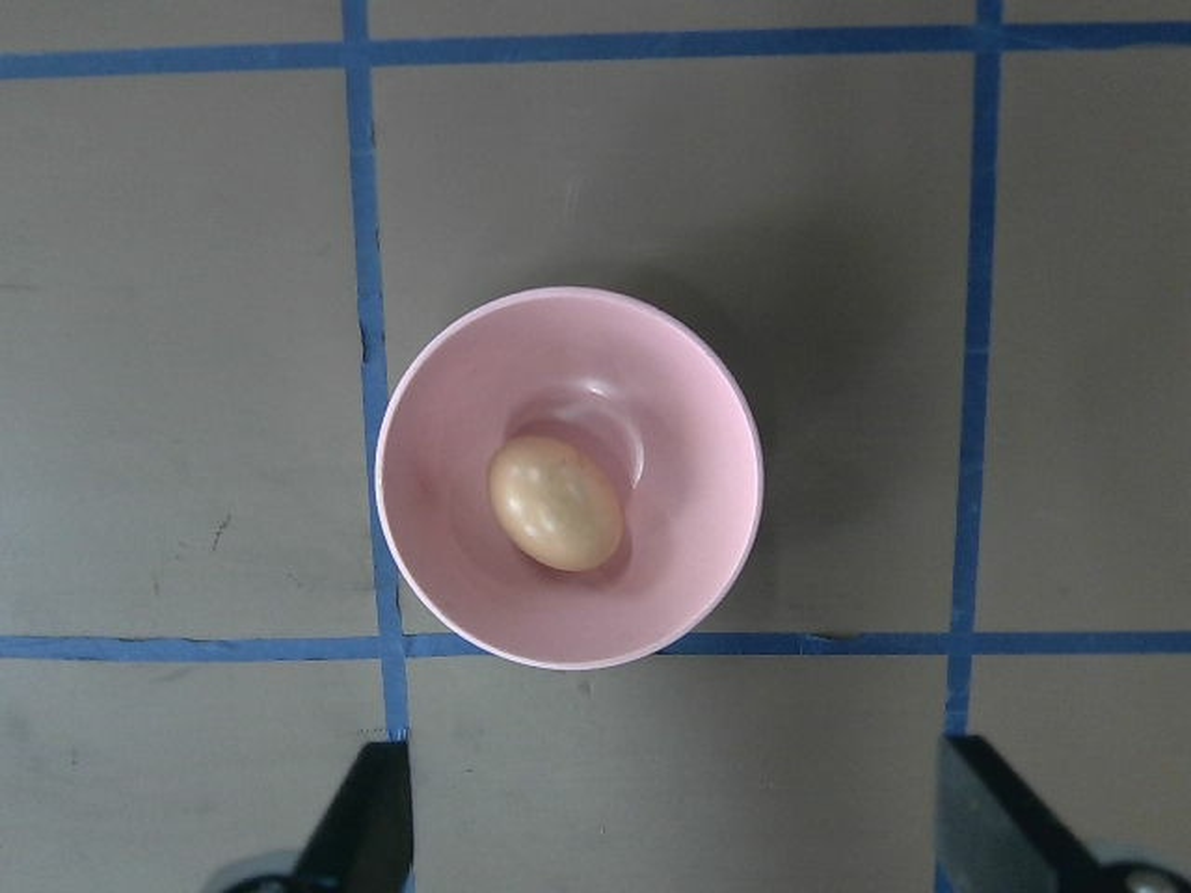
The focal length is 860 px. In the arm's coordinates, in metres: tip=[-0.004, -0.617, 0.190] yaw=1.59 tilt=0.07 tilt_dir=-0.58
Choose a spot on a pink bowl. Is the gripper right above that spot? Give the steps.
Pink bowl: pixel (588, 367)
Where the gripper would land: (649, 518)
Offset right in the picture ≈ -0.023 m
Offset up in the picture ≈ 0.060 m
Picture right, in the arm's axes = (cos(yaw), sin(yaw)) = (cos(1.59), sin(1.59)) = (-0.019, 1.000)
Picture up, in the arm's axes = (-sin(yaw), cos(yaw)) = (-1.000, -0.019)
Move = offset right × picture right + offset up × picture up = -0.023 × (-0.019, 1.000) + 0.060 × (-1.000, -0.019) = (-0.060, -0.024) m
New position = tip + move = (-0.004, -0.617) + (-0.060, -0.024) = (-0.064, -0.641) m
Length of the move = √((-0.060)² + (-0.024)²) = 0.065 m
Lined up (within 0.02 m)? 0.065 ≥ 0.02, so no
